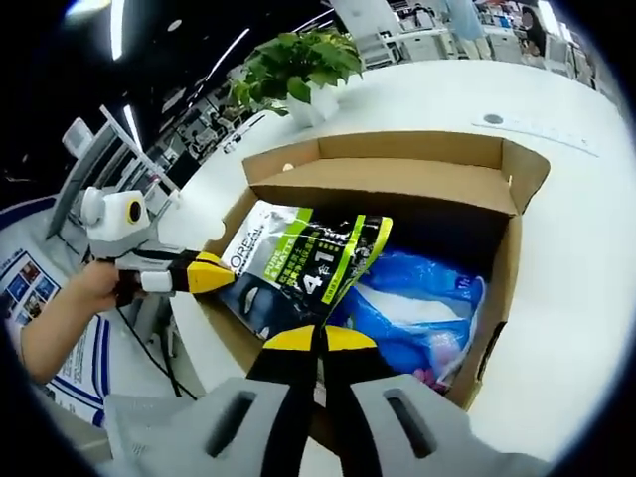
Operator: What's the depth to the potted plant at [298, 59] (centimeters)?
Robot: 36.2 cm, roughly.
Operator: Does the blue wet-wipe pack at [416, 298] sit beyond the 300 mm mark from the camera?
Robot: No
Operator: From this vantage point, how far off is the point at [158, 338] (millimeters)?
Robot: Looks like 1465 mm.
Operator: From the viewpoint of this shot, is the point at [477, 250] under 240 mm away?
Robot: Yes
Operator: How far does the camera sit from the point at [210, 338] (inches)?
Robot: It's 10.6 in away.
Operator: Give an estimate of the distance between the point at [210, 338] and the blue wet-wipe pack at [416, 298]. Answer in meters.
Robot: It comes to 0.302 m.
